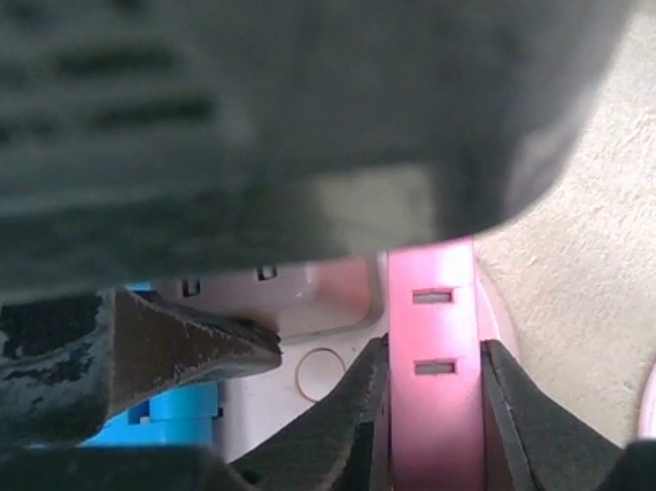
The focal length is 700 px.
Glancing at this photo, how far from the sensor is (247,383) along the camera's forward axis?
7.85 inches

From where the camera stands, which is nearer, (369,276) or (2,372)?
(2,372)

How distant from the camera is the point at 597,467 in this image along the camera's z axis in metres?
0.038

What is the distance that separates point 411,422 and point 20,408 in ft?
0.248

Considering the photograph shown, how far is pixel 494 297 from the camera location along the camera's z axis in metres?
0.202

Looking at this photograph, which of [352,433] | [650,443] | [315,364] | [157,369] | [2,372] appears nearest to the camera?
[650,443]

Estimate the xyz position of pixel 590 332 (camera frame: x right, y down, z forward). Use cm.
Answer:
(7.6, 2.5, 19.4)

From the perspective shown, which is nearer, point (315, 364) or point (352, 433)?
point (352, 433)

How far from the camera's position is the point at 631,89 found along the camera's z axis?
201 mm

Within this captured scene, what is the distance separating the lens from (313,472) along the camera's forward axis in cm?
7.7

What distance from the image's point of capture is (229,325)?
0.147 meters

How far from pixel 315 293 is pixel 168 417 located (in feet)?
0.210

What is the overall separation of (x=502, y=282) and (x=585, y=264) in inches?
1.00

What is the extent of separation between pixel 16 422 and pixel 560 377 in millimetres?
166

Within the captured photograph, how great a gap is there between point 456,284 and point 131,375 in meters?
0.056

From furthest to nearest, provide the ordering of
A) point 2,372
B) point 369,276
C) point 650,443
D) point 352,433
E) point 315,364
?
1. point 315,364
2. point 369,276
3. point 352,433
4. point 2,372
5. point 650,443

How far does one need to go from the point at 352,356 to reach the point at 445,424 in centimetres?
7.2

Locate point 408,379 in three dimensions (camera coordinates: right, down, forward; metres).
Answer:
(0.014, 0.023, 0.123)

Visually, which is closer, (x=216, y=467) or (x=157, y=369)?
(x=216, y=467)

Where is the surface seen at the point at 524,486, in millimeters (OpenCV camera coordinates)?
(19, 24, 67)

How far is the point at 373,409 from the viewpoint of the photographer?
99mm

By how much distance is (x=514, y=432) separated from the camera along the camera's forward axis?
0.285 ft

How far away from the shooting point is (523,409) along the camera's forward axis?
95 mm
